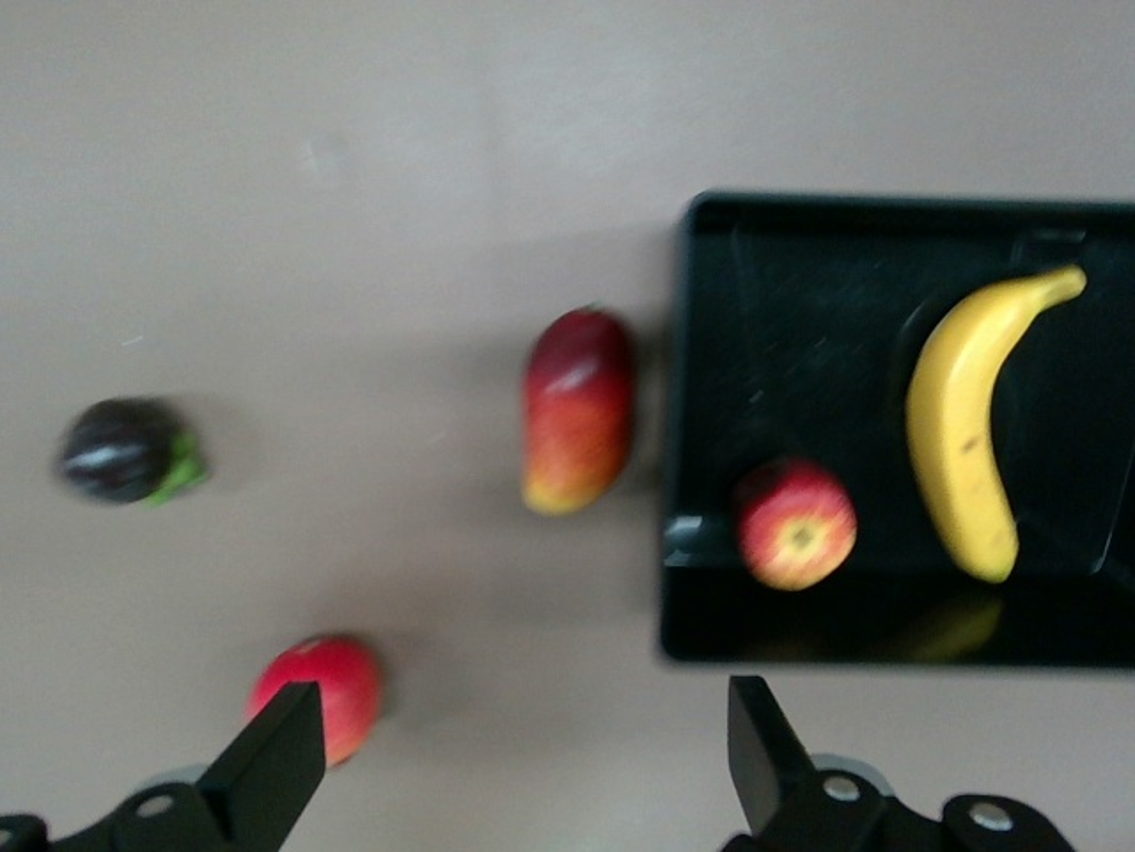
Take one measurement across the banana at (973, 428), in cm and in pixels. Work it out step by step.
Real size ≈ 16.1 cm
Opposite edges: (945, 543), (1010, 282)
Size in the image = √((1010 − 945)² + (543 − 282)²) = 269 px
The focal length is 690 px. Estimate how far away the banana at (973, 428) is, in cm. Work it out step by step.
Distance = focal length × real size / size in the image = 690 × 16.1 / 269 = 41.3 cm
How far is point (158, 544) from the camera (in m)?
0.460
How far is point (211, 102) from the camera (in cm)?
37.7
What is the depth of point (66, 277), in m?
0.407
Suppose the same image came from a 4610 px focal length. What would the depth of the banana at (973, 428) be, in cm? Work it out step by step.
Distance = focal length × real size / size in the image = 4610 × 16.1 / 269 = 275.9 cm
